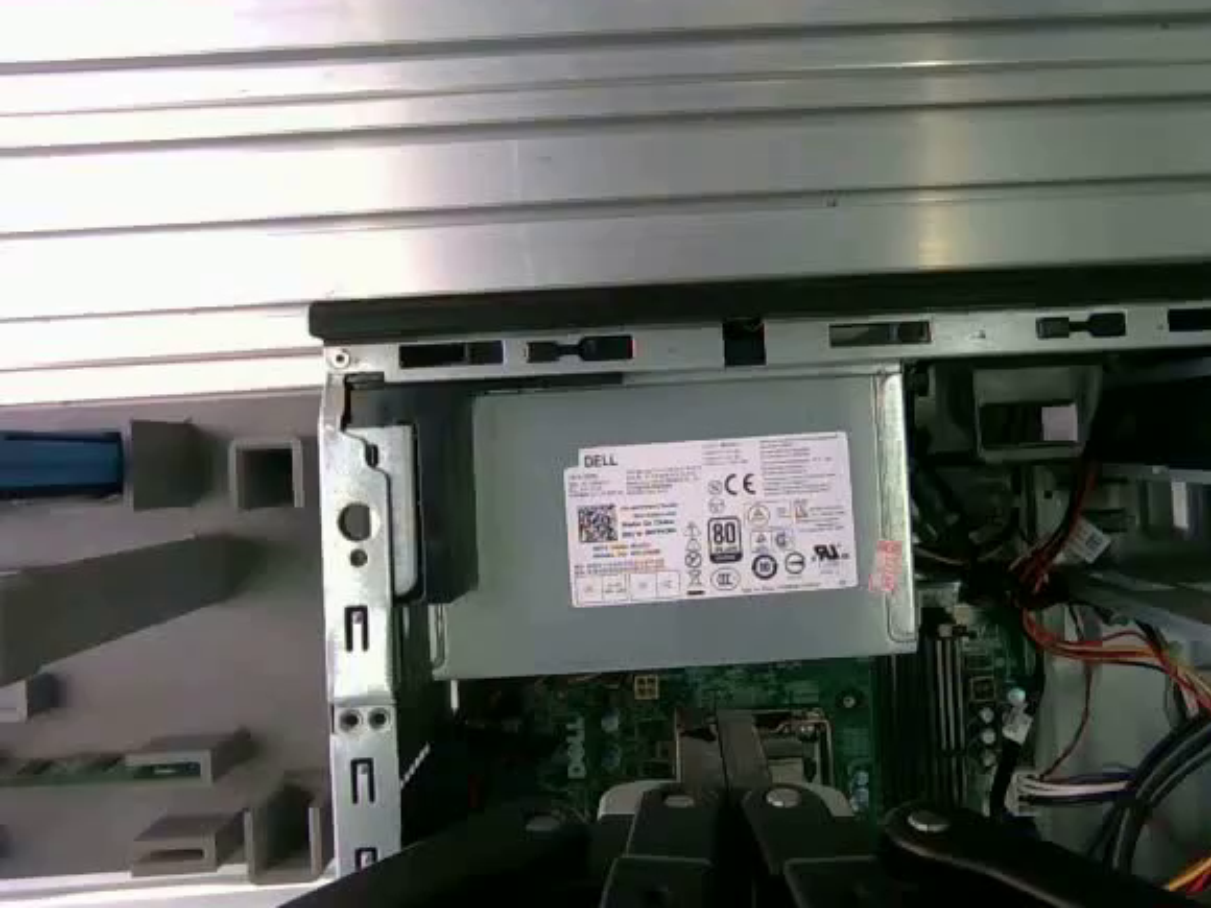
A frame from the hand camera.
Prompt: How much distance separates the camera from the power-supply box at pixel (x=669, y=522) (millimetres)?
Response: approximately 222 mm

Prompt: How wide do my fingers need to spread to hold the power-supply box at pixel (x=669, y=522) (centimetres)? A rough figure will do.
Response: approximately 8 cm

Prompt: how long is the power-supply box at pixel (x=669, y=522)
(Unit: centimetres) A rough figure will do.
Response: approximately 12 cm

